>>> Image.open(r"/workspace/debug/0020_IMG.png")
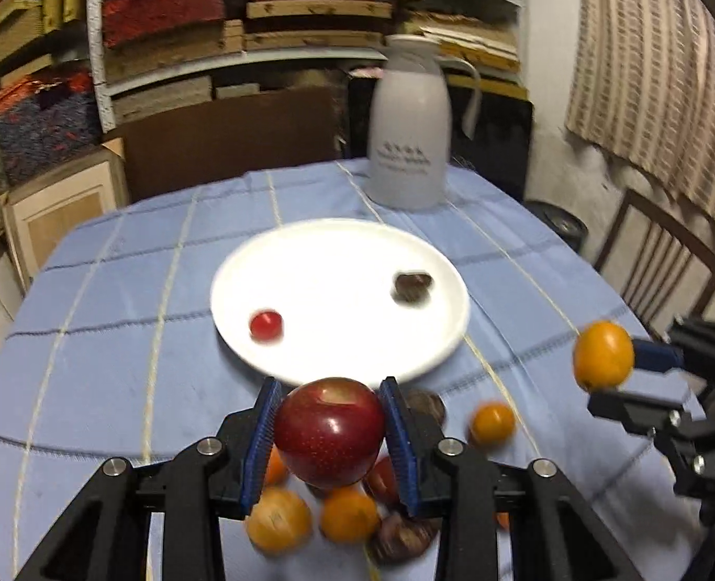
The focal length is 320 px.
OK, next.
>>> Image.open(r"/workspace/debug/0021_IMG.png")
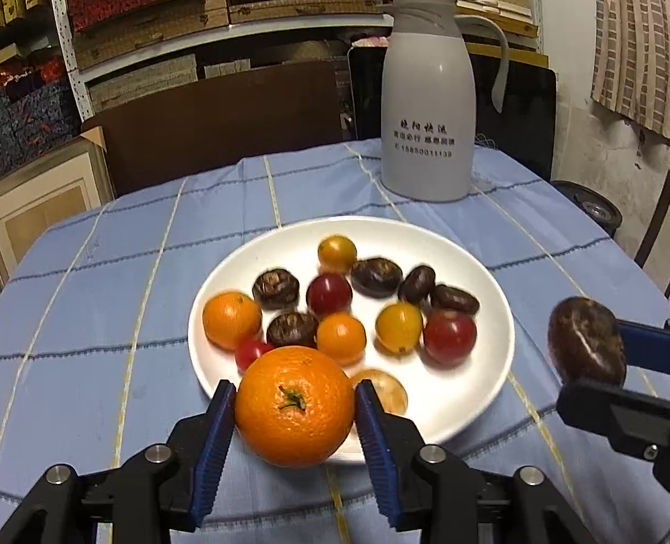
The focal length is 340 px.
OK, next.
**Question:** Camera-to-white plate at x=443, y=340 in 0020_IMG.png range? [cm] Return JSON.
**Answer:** {"result_cm": 27.8}

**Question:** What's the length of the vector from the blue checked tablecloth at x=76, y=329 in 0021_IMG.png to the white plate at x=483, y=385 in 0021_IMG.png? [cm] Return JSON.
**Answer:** {"result_cm": 39.0}

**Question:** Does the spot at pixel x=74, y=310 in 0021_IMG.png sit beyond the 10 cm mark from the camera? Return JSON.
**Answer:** {"result": true}

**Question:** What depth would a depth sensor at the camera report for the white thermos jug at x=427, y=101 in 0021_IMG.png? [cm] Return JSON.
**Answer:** {"result_cm": 38.4}

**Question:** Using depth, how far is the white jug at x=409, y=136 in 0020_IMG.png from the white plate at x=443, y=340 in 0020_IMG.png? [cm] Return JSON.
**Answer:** {"result_cm": 33.0}

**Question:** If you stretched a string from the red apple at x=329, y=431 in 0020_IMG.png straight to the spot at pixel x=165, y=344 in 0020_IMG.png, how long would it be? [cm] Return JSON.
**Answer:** {"result_cm": 26.9}

